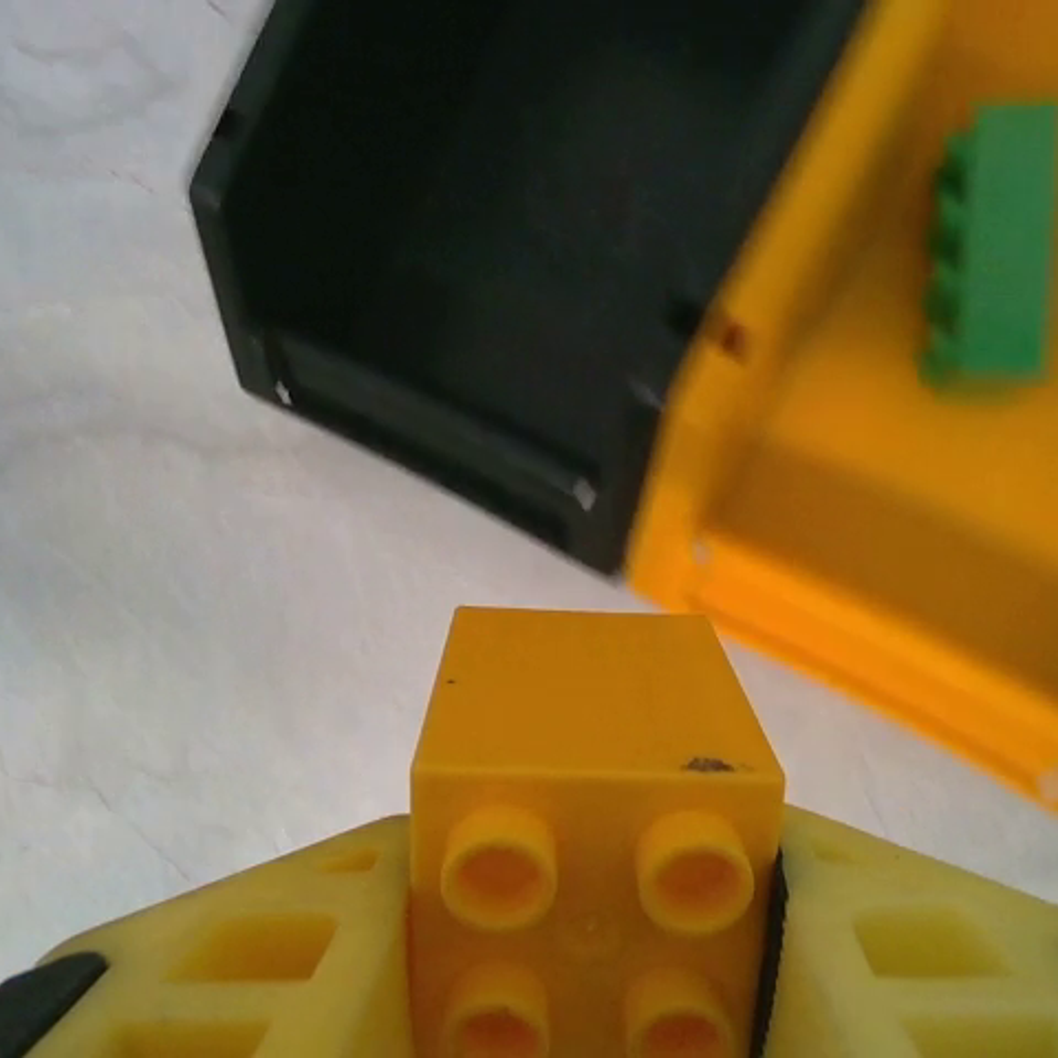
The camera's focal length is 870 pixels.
Query: To slide the green brick seen at (995, 186) toward the centre of the photo, which side of it should you push on, right or left?
Result: right
Query: Moving the orange bin seen at (1039, 571) the greatest distance sideways to touch a side border, which border, right or left, would it touch?
Result: left
Query: To drag the orange bin seen at (1039, 571) toward the centre of the photo, which way should it be pulled, right or left?
Result: left
